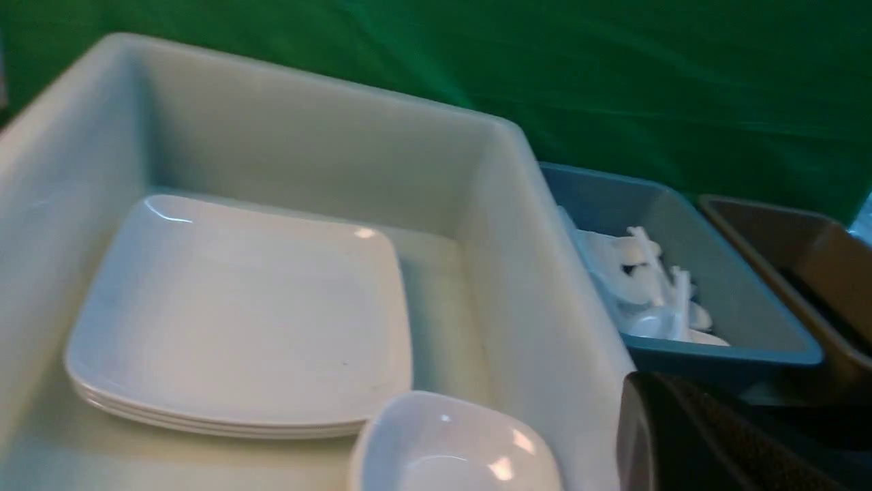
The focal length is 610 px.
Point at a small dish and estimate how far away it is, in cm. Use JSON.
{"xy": [440, 444], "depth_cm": 40.4}
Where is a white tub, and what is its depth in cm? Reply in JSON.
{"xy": [167, 116], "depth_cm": 56.0}
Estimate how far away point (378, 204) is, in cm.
64.8
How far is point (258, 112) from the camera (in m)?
0.57
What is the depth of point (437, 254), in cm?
64.4
